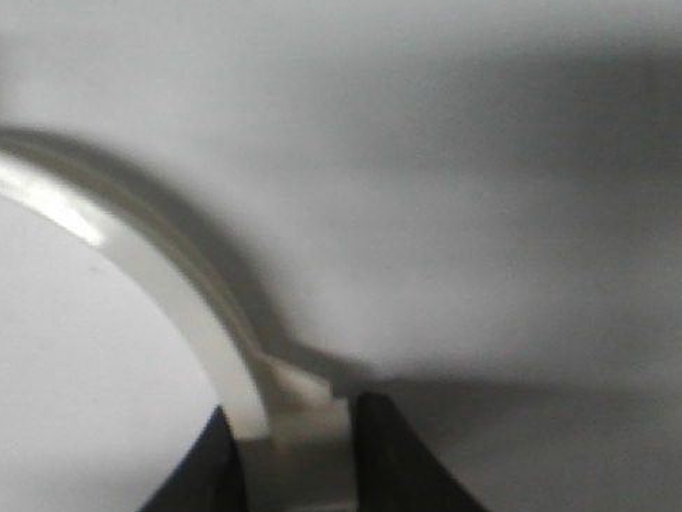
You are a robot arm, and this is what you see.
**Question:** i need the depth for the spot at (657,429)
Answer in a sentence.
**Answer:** That's 13.1 centimeters.

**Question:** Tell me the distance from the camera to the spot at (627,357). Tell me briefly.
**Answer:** Roughly 12.9 centimeters.

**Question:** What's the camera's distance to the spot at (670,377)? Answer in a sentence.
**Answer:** Its depth is about 13.0 centimeters.

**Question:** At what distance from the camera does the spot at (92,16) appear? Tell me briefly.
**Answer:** Looks like 11.8 centimeters.

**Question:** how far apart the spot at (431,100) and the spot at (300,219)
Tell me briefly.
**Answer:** Looks like 3.1 centimeters.

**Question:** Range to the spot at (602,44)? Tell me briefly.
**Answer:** Estimated at 12.2 centimeters.

